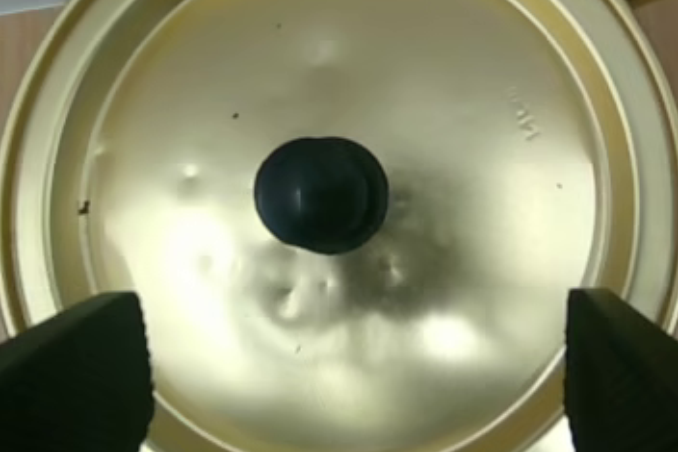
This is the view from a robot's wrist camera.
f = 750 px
Judging by the image, how wide do you think the small black knob at (x=318, y=189) is?
(a) 0.029 m
(b) 0.052 m
Answer: a
Work out how far the gold pot at (x=357, y=381) is from the camera's viewpoint.
(a) 0.177 m
(b) 0.390 m
(c) 0.578 m
(d) 0.263 m
Answer: a
Find the real distance, not the image one, between the gold pot at (x=357, y=381) and the small black knob at (x=318, y=189).
(a) 0.053 m
(b) 0.020 m
(c) 0.013 m
(d) 0.033 m
Answer: a
